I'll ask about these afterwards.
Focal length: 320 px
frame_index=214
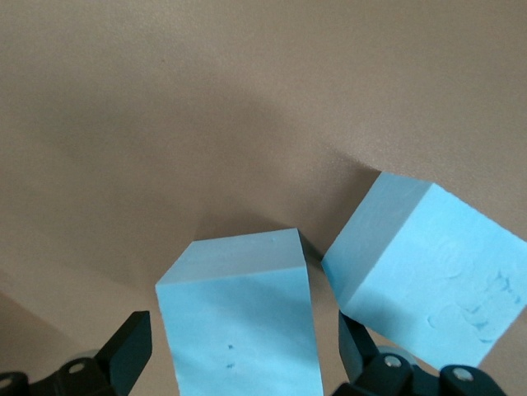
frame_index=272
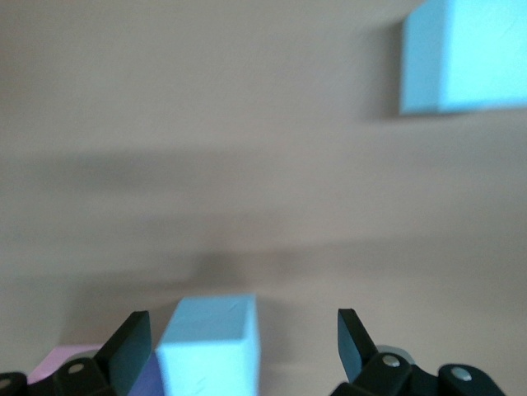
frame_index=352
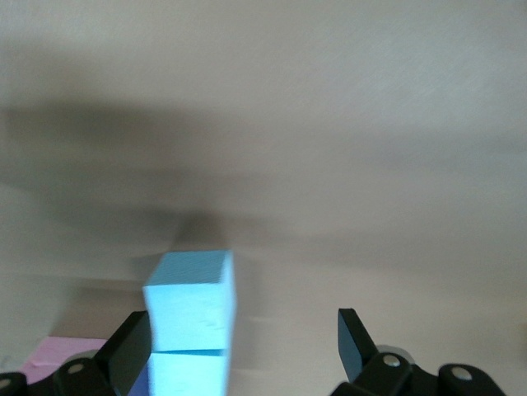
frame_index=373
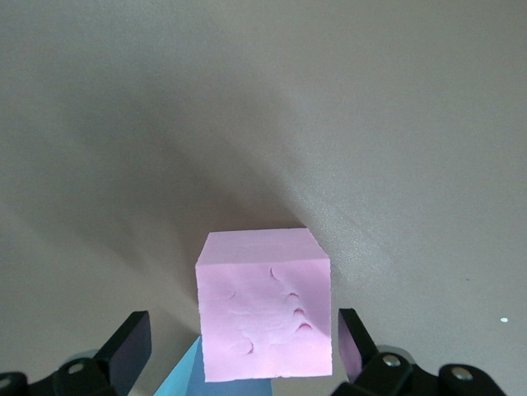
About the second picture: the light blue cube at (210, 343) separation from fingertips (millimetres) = 64
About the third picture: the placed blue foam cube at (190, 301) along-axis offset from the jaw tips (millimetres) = 77
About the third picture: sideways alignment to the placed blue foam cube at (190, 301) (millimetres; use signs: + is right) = -46
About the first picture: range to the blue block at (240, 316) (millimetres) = 124
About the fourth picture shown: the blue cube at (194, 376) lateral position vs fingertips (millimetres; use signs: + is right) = -29
